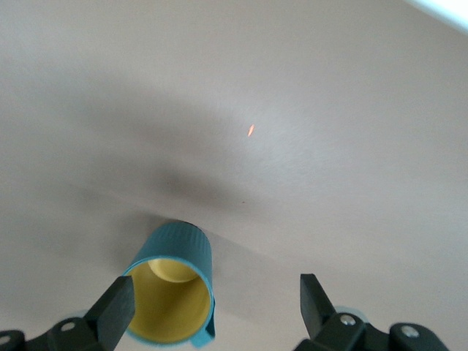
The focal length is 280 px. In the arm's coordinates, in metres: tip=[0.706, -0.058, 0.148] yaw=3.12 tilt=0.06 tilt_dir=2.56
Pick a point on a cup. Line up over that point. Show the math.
Cup: pixel (179, 245)
Going straight down, the gripper lands at: (217, 212)
Gap right in the picture ≈ -0.035 m
Gap up in the picture ≈ -0.014 m
Picture right, in the arm's axes = (cos(yaw), sin(yaw)) = (cos(3.12), sin(3.12)) = (-1.000, 0.022)
Picture up, in the arm's axes = (-sin(yaw), cos(yaw)) = (-0.022, -1.000)
Move = gap right · picture right + gap up · picture up = -0.035 · (-1.000, 0.022) + (-0.014) · (-0.022, -1.000) = (0.035, 0.013) m
Target = tip + move = (0.706, -0.058) + (0.035, 0.013) = (0.741, -0.045) m
Distance to move = √(0.035² + 0.013²) = 0.037 m
Lined up to begin with (within 0.02 m)? 0.037 ≥ 0.02, so no
